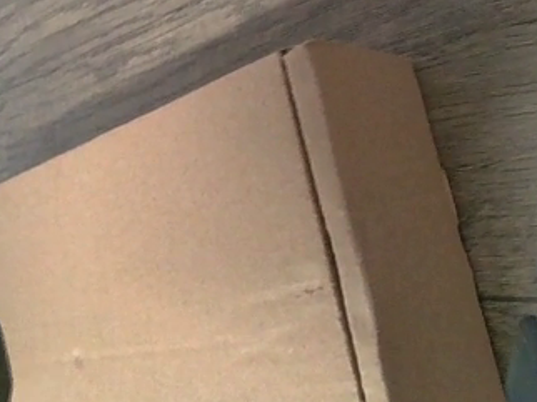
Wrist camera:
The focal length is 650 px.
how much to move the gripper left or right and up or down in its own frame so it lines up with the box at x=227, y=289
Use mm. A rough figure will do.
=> 7 millimeters to the left and 22 millimeters down
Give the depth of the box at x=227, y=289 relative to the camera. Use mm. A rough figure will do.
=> Around 143 millimeters
